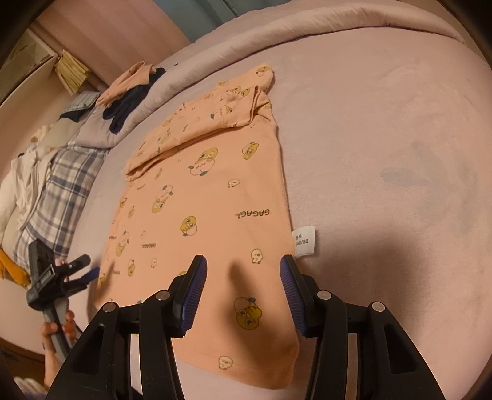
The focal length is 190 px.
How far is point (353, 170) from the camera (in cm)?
12.7
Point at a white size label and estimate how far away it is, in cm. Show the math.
Pixel: (303, 240)
Endpoints: (294, 242), (315, 240)
Size in the image = √((315 − 294)² + (242 − 240)²) = 21 px
Actual size ≈ 1.5 cm
Depth = focal length × actual size ÷ size in the image = 190 × 1.5 ÷ 21 = 13.6 cm
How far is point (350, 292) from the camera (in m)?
0.094
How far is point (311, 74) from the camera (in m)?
0.205
